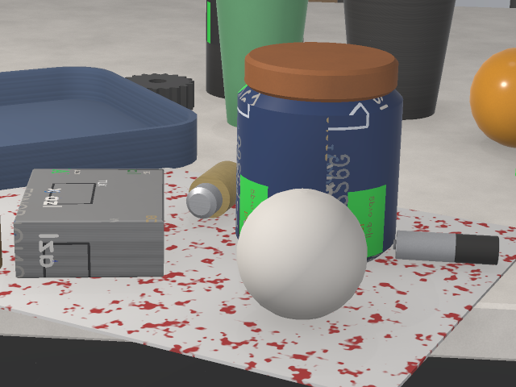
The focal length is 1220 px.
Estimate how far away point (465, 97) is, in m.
0.957
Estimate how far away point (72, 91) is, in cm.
90.9
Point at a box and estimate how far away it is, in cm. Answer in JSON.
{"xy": [91, 224], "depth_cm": 56.6}
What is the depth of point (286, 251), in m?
0.501
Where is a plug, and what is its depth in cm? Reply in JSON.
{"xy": [213, 191], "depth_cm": 64.5}
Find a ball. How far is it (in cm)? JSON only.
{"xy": [301, 254], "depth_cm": 50.0}
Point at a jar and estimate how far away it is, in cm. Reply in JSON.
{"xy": [322, 131], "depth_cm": 56.3}
